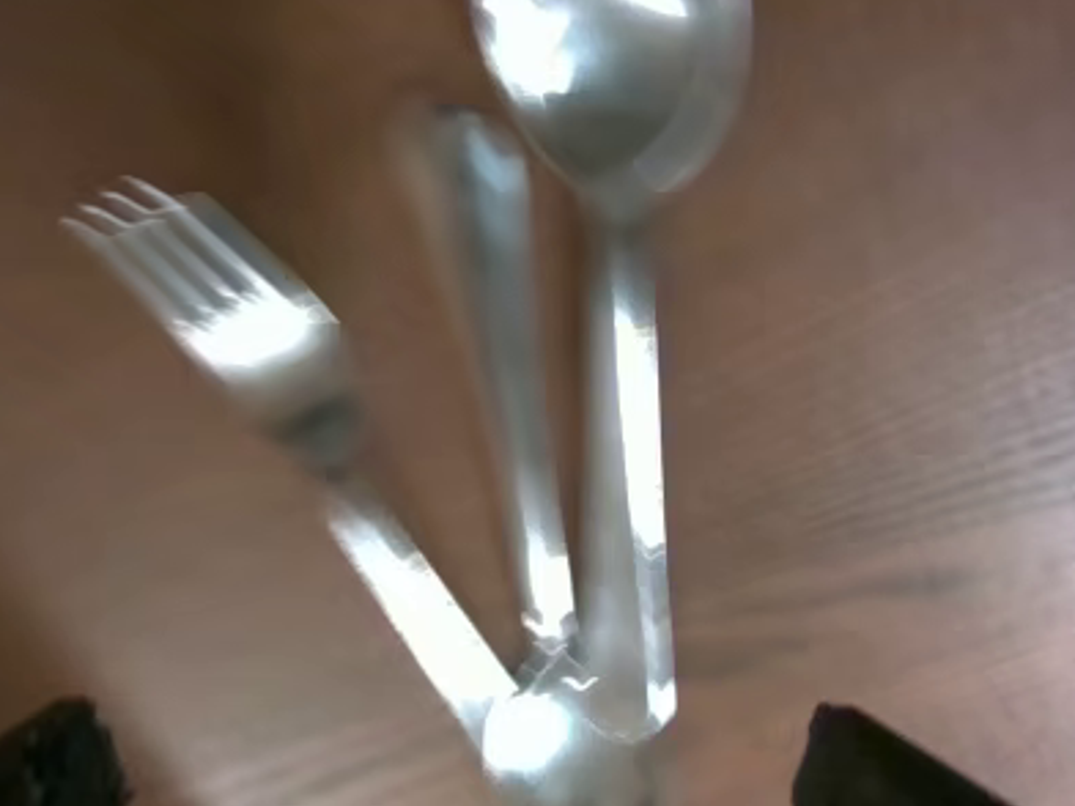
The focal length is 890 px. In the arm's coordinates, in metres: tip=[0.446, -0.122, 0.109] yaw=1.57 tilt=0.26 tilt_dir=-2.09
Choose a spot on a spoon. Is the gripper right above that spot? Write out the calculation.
Spoon: pixel (607, 6)
Spot straight below the gripper: (566, 432)
Error right in the picture: about 0.005 m
Error up in the picture: about 0.087 m
Picture right, in the arm's axes = (cos(yaw), sin(yaw)) = (cos(1.57), sin(1.57)) = (0.001, 1.000)
Picture up, in the arm's axes = (-sin(yaw), cos(yaw)) = (-1.000, 0.001)
Move = error right * picture right + error up * picture up = 0.005 * (0.001, 1.000) + 0.087 * (-1.000, 0.001) = (-0.087, 0.005) m
New position = tip + move = (0.446, -0.122) + (-0.087, 0.005) = (0.359, -0.117) m
Length of the move = sqrt((-0.087)^2 + 0.005^2) = 0.087 m
Lined up (within 0.02 m)? 0.087 >= 0.02, so no
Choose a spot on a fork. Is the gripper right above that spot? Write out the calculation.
Fork: pixel (242, 313)
Spot straight below the gripper: (566, 432)
Error right in the picture: about -0.075 m
Error up in the picture: about 0.024 m
Picture right, in the arm's axes = (cos(yaw), sin(yaw)) = (cos(1.57), sin(1.57)) = (0.001, 1.000)
Picture up, in the arm's axes = (-sin(yaw), cos(yaw)) = (-1.000, 0.001)
Move = error right * picture right + error up * picture up = -0.075 * (0.001, 1.000) + 0.024 * (-1.000, 0.001) = (-0.024, -0.075) m
New position = tip + move = (0.446, -0.122) + (-0.024, -0.075) = (0.422, -0.197) m
Length of the move = sqrt((-0.024)^2 + (-0.075)^2) = 0.079 m
Lined up (within 0.02 m)? 0.079 >= 0.02, so no
